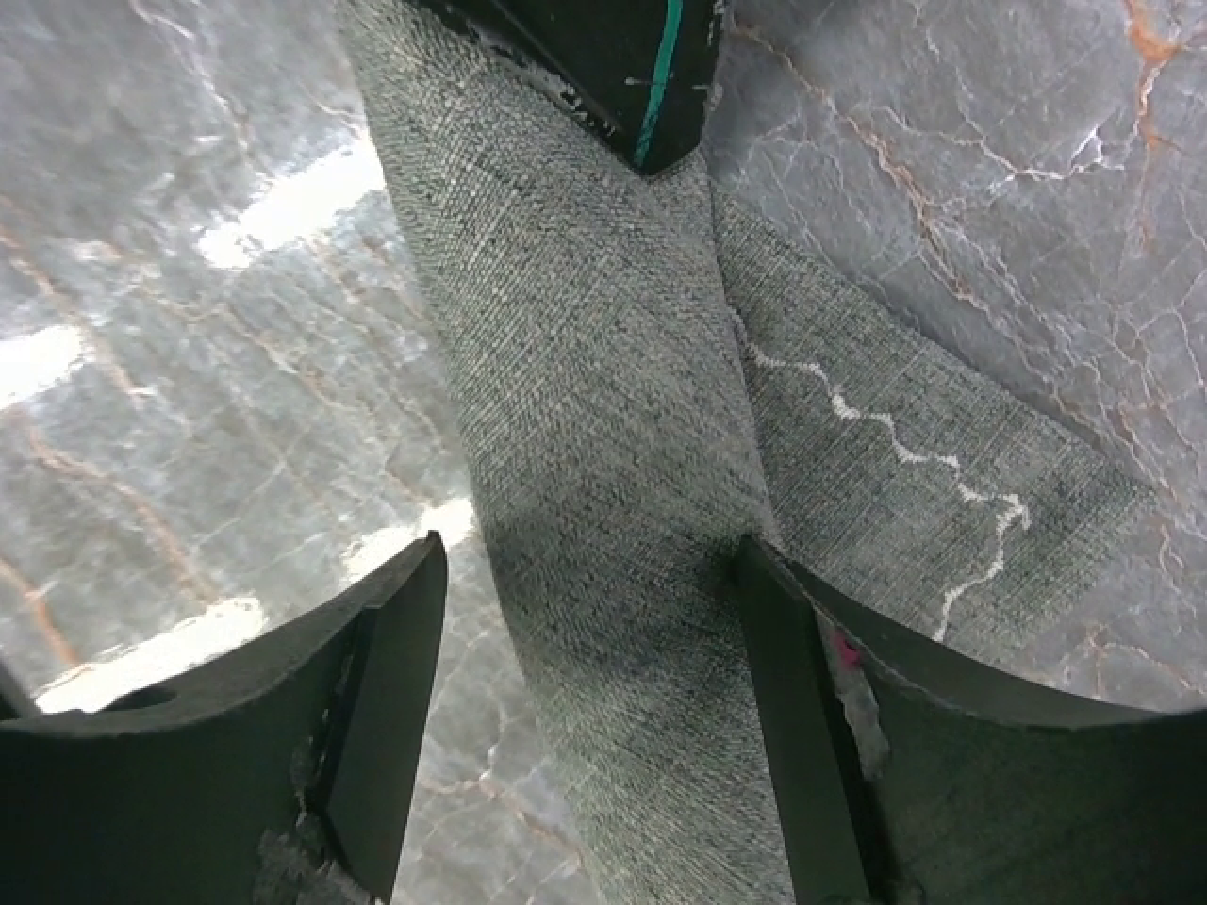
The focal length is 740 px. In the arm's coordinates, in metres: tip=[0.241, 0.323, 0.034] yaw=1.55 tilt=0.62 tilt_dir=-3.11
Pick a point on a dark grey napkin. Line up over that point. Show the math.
Dark grey napkin: at (583, 415)
Going straight down, the gripper lands at: (590, 557)
Error right in the image ~ -0.002 m
Error up in the image ~ 0.029 m
Image right, in the arm's axes = (cos(yaw), sin(yaw)) = (cos(1.55), sin(1.55)) = (0.021, 1.000)
Image up, in the arm's axes = (-sin(yaw), cos(yaw)) = (-1.000, 0.021)
Move = error right * image right + error up * image up = -0.002 * (0.021, 1.000) + 0.029 * (-1.000, 0.021) = (-0.029, -0.001) m
Goal = tip + move = (0.241, 0.323) + (-0.029, -0.001) = (0.212, 0.322) m
Distance to move = sqrt((-0.029)**2 + (-0.001)**2) = 0.029 m
Lined up before moving (within 0.02 m)? 0.029 >= 0.02, so no
